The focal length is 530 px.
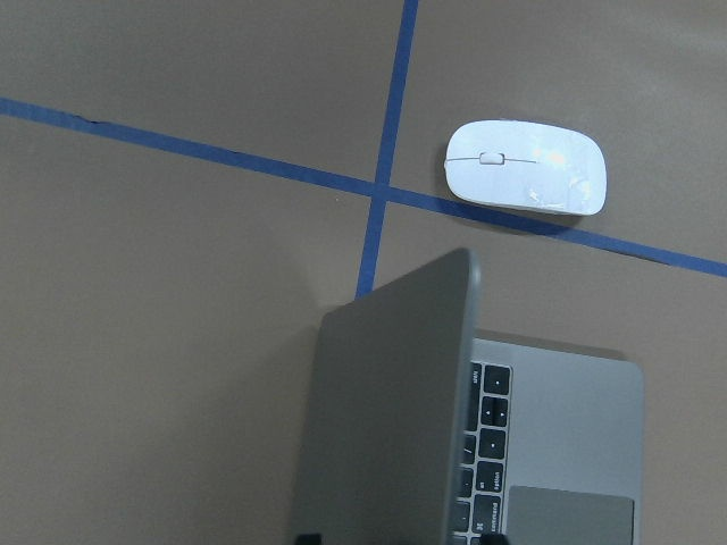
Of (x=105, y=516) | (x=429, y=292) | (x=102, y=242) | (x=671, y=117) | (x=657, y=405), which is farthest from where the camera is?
(x=671, y=117)

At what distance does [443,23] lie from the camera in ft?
1.223

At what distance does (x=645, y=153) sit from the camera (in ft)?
1.255

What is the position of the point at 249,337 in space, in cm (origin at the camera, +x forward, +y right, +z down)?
(31.5, -6.8, 3.8)

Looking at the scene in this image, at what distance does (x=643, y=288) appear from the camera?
36.5cm

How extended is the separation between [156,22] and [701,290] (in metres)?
0.411

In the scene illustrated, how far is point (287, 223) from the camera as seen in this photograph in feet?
1.083

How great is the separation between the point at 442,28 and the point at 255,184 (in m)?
0.175

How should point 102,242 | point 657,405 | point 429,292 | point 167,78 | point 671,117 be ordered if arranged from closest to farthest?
point 429,292, point 102,242, point 167,78, point 657,405, point 671,117

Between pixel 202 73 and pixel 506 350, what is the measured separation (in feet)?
0.856

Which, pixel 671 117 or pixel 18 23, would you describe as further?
pixel 671 117

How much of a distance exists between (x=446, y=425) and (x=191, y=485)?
8.27 inches

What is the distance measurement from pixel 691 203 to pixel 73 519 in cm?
44.6

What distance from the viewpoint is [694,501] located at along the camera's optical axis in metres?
0.346

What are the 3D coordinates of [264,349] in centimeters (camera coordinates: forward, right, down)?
(31.5, -5.9, 4.4)

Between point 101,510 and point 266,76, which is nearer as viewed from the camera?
point 101,510

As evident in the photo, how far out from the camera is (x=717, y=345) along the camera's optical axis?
0.369m

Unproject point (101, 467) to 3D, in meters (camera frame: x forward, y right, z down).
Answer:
(0.289, -0.144, 0.106)

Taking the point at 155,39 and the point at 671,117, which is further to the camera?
the point at 671,117

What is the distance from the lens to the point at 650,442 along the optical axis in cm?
34.7

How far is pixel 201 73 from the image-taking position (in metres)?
0.335

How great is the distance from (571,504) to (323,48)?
0.334 metres

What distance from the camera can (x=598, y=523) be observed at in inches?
12.81
